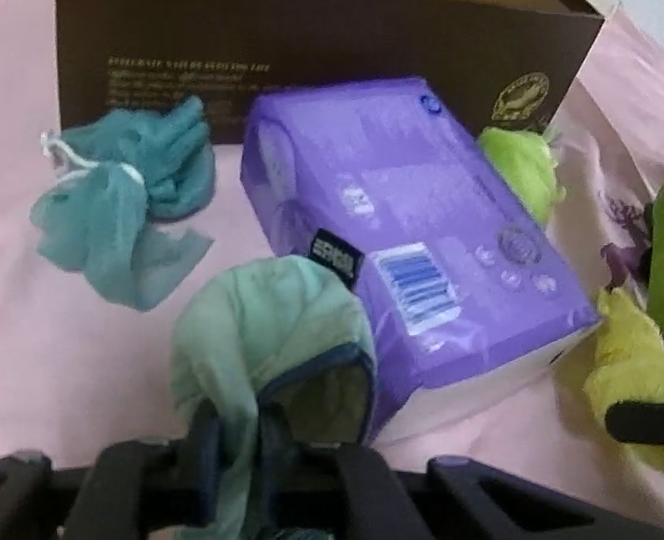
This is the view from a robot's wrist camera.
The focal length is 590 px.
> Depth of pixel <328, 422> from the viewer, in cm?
Maybe 14.1 centimeters.
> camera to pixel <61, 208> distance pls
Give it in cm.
Depth: 21.2 centimeters.
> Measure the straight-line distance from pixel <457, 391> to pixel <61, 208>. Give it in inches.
About 6.6 inches.
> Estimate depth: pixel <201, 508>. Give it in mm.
That's 87 millimeters.
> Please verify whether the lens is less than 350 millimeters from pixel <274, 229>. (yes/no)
yes
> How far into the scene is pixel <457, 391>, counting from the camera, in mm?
The camera is 206 millimeters from pixel <457, 391>.
